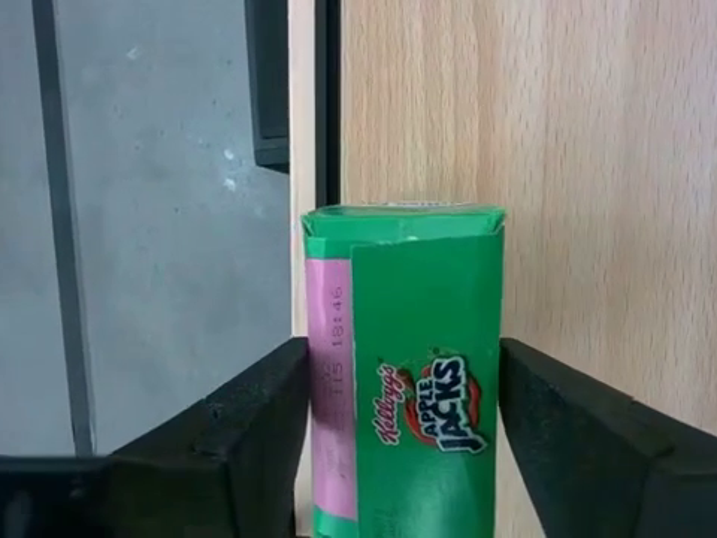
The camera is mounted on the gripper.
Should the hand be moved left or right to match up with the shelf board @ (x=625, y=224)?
Right.

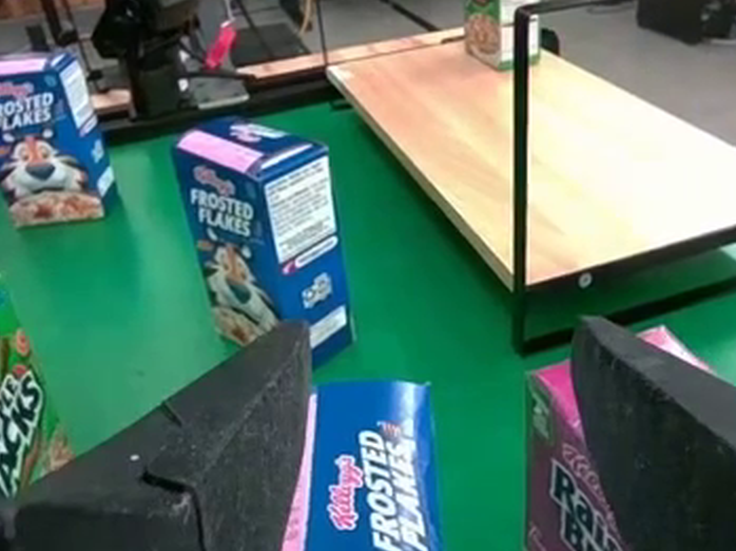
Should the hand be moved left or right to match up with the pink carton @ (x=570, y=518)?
Right.

